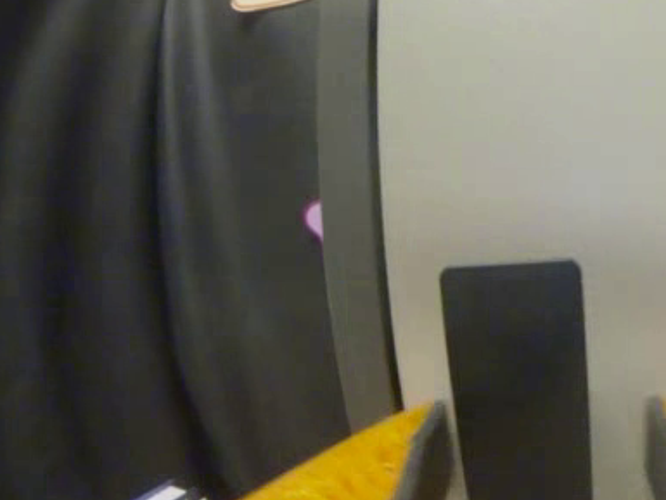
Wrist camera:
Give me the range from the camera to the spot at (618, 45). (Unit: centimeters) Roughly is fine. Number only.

13

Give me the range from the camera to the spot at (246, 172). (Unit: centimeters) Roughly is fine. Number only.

81

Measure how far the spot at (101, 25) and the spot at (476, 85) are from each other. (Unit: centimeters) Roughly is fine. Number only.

82

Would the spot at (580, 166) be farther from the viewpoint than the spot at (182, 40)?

Nope

